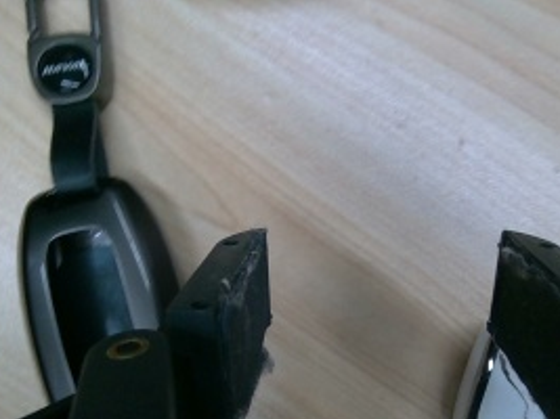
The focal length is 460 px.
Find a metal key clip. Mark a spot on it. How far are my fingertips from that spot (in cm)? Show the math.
Where the fingertips would meet: pixel (381, 275), depth ≈ 11.2 cm
Metal key clip: pixel (66, 59), depth ≈ 12.9 cm
Ahead = object depth − fingertip depth = 12.9 − 11.2 = 1.7 cm
Right of the fingertips ≈ -8.9 cm
Down from the fingertips ≈ -6.1 cm
Straight-line distance = √(ahead² + right² + down²) = √(1.7² + (-8.9)² + (-6.1)²) = 10.9 cm
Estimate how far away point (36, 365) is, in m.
0.12
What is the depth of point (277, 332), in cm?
13.8
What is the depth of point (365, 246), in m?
0.14
